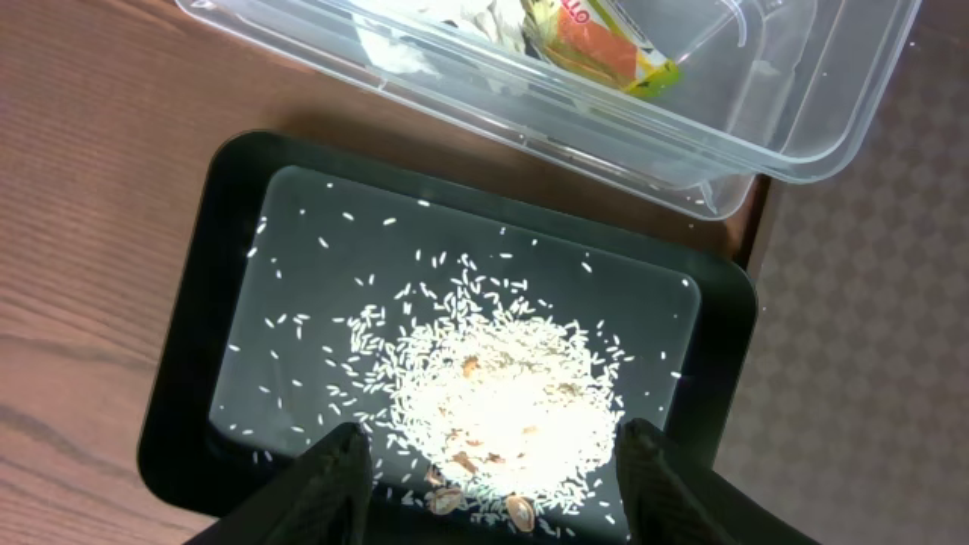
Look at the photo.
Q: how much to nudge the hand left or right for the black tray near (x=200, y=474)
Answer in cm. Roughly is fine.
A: Left 15 centimeters
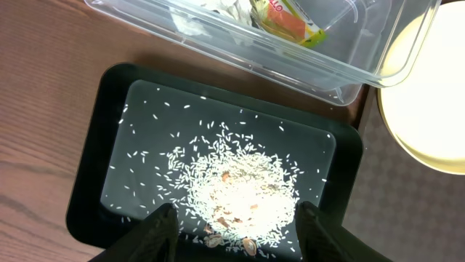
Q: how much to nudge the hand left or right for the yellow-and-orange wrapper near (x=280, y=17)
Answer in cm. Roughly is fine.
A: Right 5 centimeters
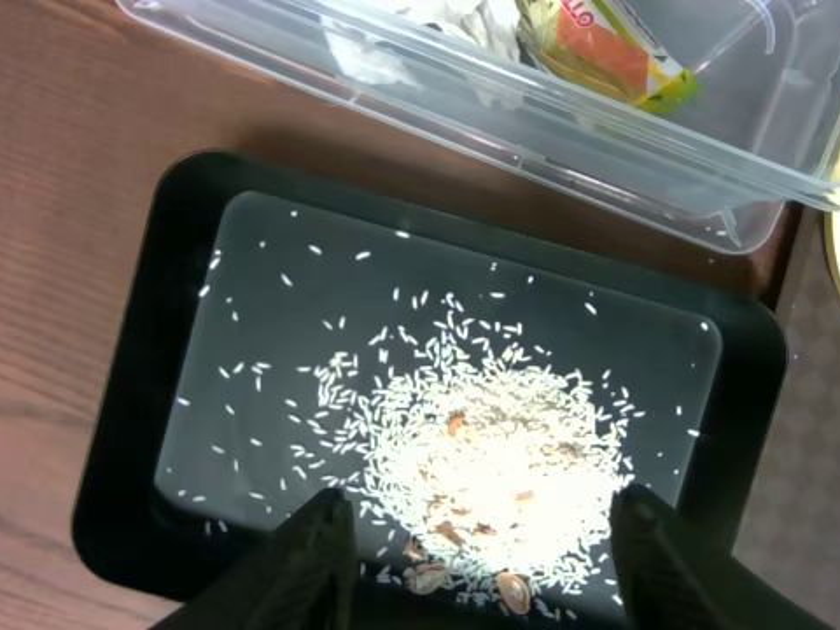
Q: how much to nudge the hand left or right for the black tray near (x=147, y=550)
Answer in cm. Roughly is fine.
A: Left 15 centimeters
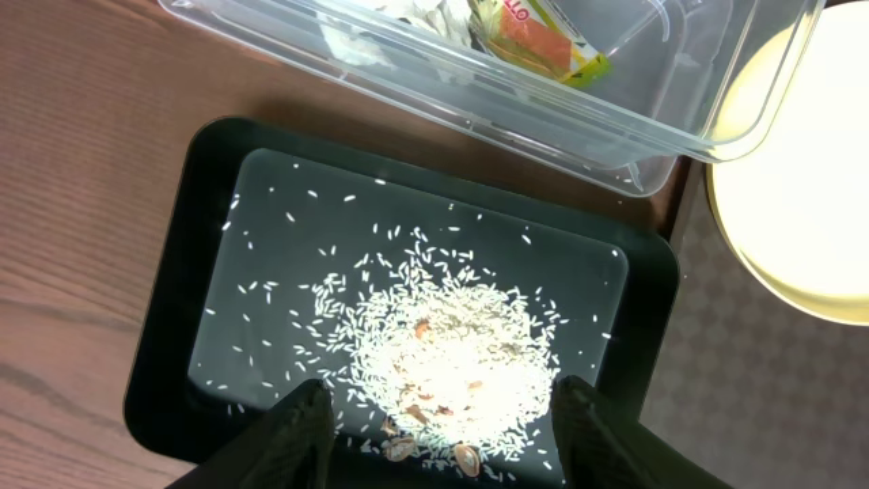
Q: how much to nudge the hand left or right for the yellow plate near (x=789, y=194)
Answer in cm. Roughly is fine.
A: Right 22 centimeters
